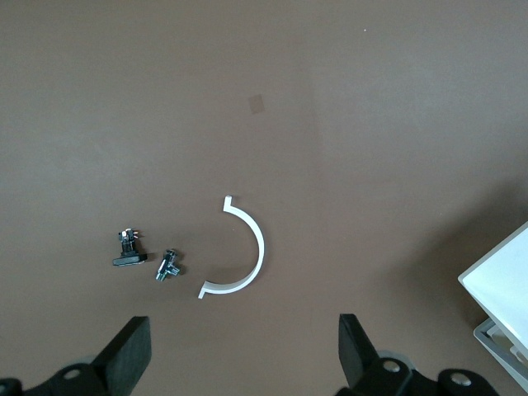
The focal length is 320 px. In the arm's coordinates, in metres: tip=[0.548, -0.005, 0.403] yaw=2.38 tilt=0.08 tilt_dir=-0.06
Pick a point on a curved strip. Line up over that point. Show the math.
Curved strip: at (211, 288)
Going straight down, the gripper lands at: (274, 204)
Gap right in the picture ≈ -0.117 m
Gap up in the picture ≈ -0.153 m
Picture right, in the arm's axes = (cos(yaw), sin(yaw)) = (cos(2.38), sin(2.38)) = (-0.724, 0.690)
Picture up, in the arm's axes = (-sin(yaw), cos(yaw)) = (-0.690, -0.724)
Move = gap right × picture right + gap up × picture up = -0.117 × (-0.724, 0.690) + (-0.153) × (-0.690, -0.724) = (0.190, 0.030) m
Goal = tip + move = (0.548, -0.005) + (0.190, 0.030) = (0.738, 0.025) m
Length of the move = √(0.190² + 0.030²) = 0.192 m
Lined up before moving (within 0.02 m)? 0.192 ≥ 0.02, so no
